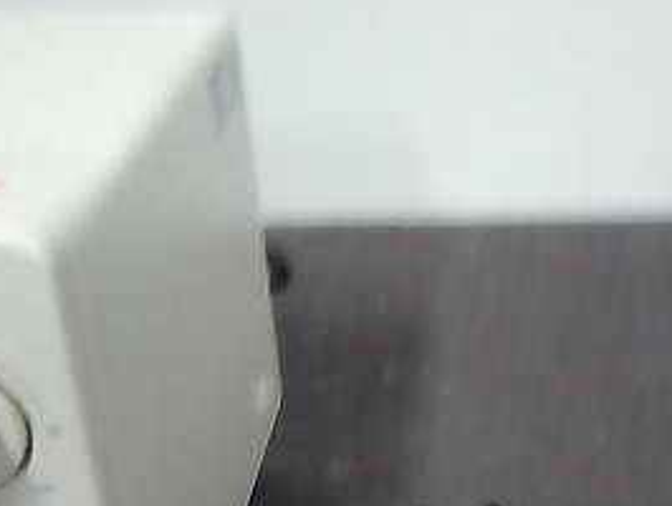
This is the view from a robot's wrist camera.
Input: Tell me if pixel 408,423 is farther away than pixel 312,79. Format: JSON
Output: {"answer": false}
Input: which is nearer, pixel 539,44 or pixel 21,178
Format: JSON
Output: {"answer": "pixel 21,178"}
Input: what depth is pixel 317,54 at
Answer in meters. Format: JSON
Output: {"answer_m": 0.720}
